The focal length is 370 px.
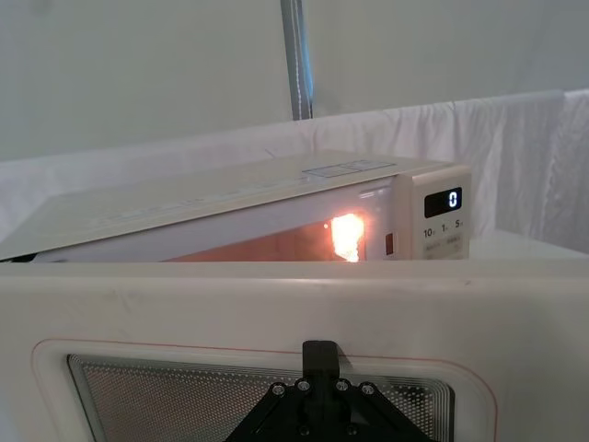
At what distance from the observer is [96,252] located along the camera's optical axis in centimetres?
24.9

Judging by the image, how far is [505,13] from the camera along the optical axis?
1.08m

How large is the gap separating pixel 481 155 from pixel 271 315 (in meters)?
0.86

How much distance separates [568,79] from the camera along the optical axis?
1.25m

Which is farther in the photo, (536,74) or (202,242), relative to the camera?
(536,74)

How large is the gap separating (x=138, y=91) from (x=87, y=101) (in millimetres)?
102

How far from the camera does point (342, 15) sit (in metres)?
0.91

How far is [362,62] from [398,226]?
74.3 centimetres

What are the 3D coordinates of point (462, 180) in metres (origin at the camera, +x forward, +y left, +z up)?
(0.376, -0.171, 0.042)

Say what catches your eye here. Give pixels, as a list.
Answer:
- dark window (183,396)

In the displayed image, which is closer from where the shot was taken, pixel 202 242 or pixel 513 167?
pixel 202 242

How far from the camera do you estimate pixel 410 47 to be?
3.291ft

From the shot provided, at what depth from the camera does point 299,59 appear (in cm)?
89.4

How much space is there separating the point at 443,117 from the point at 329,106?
29.6 centimetres

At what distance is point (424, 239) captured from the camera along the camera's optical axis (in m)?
0.37

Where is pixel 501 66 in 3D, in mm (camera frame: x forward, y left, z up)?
(1132, -640, 486)

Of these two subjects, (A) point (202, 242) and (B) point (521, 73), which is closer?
(A) point (202, 242)

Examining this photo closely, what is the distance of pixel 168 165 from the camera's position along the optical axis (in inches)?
23.34
